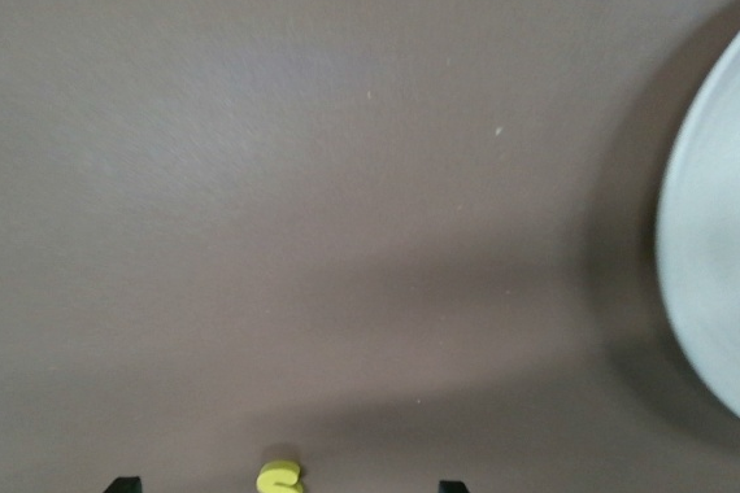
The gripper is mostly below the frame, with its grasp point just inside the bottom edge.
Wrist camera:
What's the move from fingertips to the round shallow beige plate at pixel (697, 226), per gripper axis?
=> Right 15 cm; up 9 cm; forward 4 cm.
